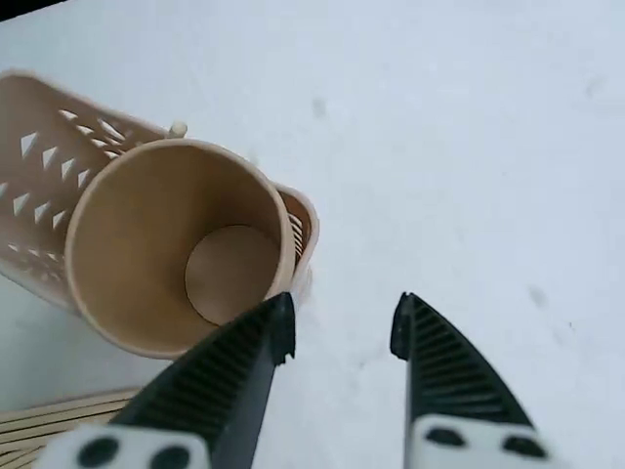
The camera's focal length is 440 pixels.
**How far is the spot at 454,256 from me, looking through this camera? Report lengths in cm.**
32.3 centimeters

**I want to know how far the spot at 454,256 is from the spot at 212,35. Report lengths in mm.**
258 millimeters

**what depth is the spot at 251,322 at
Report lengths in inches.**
4.4 inches

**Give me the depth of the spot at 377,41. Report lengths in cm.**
35.6 centimeters

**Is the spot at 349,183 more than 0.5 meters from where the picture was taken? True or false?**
false

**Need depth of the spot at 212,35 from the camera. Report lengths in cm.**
35.6 centimeters

